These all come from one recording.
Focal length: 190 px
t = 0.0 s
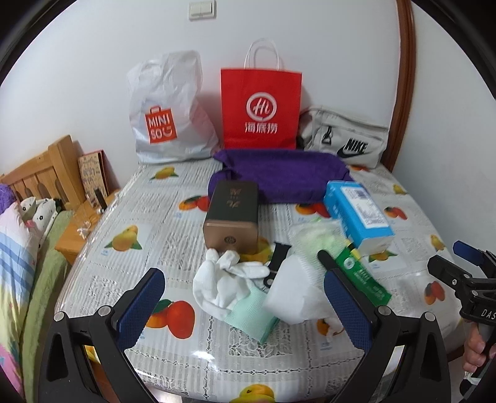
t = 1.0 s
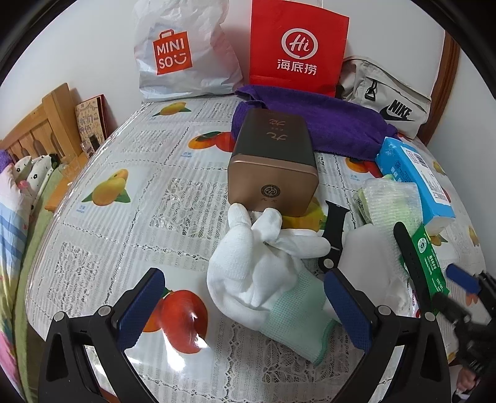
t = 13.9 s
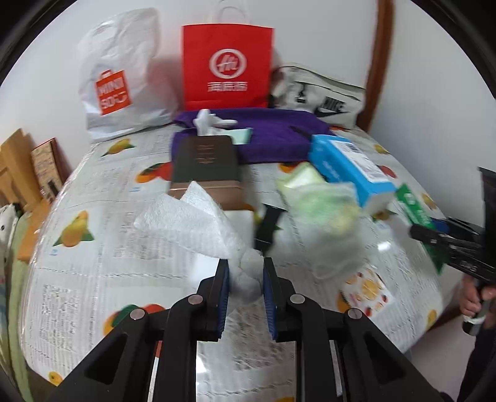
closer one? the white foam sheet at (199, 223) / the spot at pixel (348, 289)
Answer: white foam sheet at (199, 223)
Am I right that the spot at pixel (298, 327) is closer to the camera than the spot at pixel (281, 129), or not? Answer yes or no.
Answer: Yes.
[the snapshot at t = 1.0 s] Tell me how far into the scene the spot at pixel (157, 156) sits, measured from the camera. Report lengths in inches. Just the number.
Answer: 10
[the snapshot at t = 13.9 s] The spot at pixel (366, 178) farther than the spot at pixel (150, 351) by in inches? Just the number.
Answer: 7
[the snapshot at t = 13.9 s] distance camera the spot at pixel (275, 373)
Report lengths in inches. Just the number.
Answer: 5
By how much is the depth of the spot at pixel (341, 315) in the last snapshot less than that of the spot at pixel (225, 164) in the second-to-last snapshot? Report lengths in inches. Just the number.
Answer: 7
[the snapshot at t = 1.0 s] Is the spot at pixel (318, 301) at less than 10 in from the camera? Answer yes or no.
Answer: Yes.
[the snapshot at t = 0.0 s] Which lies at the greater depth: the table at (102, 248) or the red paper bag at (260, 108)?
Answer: red paper bag
